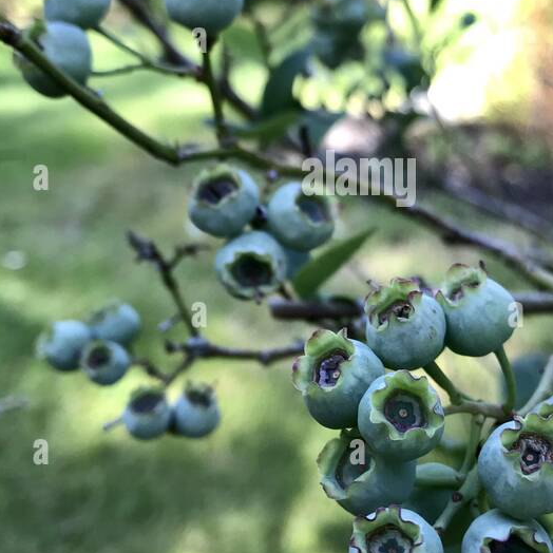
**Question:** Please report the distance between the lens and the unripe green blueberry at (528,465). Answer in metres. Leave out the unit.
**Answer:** 0.163

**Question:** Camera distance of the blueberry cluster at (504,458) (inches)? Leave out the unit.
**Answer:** 6.4

